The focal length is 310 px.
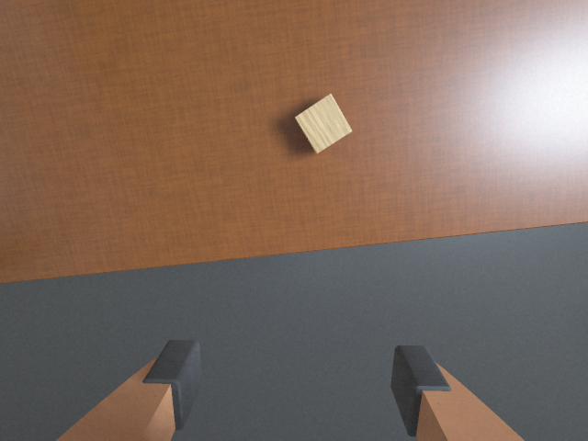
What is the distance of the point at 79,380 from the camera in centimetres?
133.3

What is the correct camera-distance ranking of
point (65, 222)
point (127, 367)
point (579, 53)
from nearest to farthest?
point (579, 53) → point (65, 222) → point (127, 367)

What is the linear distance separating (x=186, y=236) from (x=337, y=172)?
22.0 centimetres

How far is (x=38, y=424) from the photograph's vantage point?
1395 mm

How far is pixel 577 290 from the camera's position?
1162 mm

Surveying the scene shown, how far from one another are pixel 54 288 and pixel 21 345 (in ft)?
1.061

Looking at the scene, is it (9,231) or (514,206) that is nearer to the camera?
(514,206)

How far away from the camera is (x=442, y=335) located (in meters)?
1.224

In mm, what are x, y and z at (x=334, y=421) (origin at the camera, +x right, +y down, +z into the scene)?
(173, 851, 1336)

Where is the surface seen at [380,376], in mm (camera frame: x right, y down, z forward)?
(352, 631, 1276)

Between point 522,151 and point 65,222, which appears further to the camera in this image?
point 65,222

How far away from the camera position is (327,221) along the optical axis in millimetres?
415

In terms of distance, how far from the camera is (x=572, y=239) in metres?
1.118

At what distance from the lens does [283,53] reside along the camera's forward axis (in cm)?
37.0

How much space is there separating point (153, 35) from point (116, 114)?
0.105 m

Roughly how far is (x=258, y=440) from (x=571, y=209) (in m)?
1.468

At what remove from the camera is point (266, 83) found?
37.8 cm
